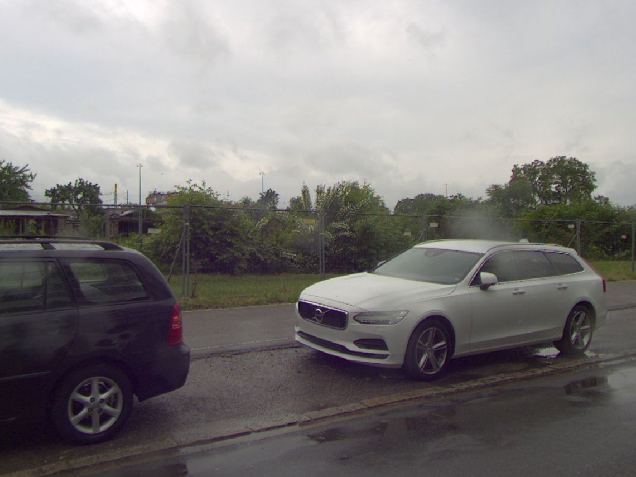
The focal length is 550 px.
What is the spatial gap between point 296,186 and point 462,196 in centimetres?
1007

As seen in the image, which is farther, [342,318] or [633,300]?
[633,300]

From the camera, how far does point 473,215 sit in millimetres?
29123

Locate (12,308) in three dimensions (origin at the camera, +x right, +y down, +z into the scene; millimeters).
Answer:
(-2934, 650, 4988)

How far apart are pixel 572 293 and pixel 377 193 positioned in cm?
1634

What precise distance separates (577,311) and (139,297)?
629 centimetres

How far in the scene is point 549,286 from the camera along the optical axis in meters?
7.67

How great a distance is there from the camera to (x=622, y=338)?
8.71 meters

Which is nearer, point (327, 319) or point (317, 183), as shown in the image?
point (327, 319)

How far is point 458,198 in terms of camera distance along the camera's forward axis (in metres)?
29.1

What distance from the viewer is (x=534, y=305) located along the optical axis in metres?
7.40

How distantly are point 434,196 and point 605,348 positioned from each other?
2206 cm

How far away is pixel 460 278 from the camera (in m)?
6.82

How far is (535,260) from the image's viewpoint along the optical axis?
7583mm

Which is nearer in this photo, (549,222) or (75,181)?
(549,222)

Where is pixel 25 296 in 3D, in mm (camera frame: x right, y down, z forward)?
(-2788, 534, 4959)

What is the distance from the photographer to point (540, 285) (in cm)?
755

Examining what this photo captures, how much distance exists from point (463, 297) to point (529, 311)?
1.27 m

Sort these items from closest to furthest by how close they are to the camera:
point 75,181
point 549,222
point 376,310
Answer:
point 376,310, point 549,222, point 75,181

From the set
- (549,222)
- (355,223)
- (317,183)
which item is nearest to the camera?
(355,223)

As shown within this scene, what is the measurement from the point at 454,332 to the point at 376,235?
15593mm

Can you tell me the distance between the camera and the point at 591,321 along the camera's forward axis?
8317 mm

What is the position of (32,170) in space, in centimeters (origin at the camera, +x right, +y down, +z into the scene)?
(-3632, -823, 6591)
